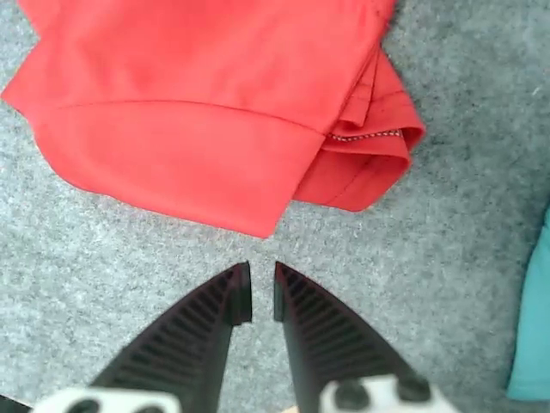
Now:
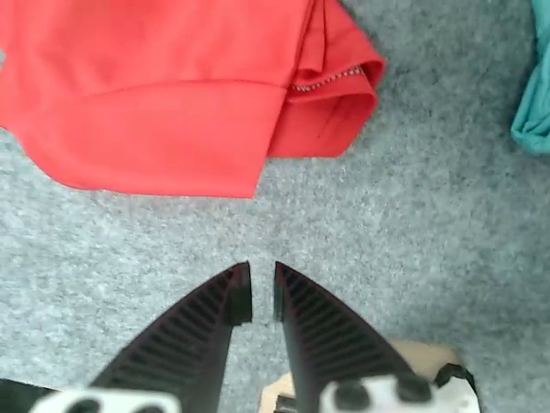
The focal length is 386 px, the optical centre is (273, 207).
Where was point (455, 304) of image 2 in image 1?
[443, 381]
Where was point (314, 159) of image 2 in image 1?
[332, 209]
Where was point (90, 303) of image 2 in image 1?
[63, 309]
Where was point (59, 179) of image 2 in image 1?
[63, 175]
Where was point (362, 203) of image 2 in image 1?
[371, 262]
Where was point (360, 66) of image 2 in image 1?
[401, 130]
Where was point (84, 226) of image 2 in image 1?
[77, 228]
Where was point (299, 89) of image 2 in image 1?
[335, 138]
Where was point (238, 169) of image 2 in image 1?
[259, 206]
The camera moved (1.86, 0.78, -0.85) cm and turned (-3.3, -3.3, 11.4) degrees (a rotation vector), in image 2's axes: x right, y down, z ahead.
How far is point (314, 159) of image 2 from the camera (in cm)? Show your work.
Same point in image 1: (332, 209)
Lens distortion: small
Without the rotation = (332, 209) rotated by (3.3, 3.3, -11.4) degrees = (352, 173)
Shift in x = 352 - 314 = 38 px
Pixels from centre = 352 - 273 = 79 px
Depth = (focal length * move right - pixels from centre * move ahead) / shift = (386 * 1.86 - 79 * (-0.85)) / 38 = (717.96 - (-67.15)) / 38 = 785.11 / 38 = 20.7 cm
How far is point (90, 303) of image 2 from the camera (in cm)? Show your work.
Same point in image 1: (63, 309)
Lens distortion: small
Without the rotation = (63, 309) rotated by (3.3, 3.3, -11.4) degrees = (115, 319)
Shift in x = 115 - 90 = 25 px
Pixels from centre = 115 - 273 = -158 px
Depth = (focal length * move right - pixels from centre * move ahead) / shift = (386 * 1.86 - (-158) * (-0.85)) / 25 = (717.96 - 134.3) / 25 = 583.66 / 25 = 23.3 cm
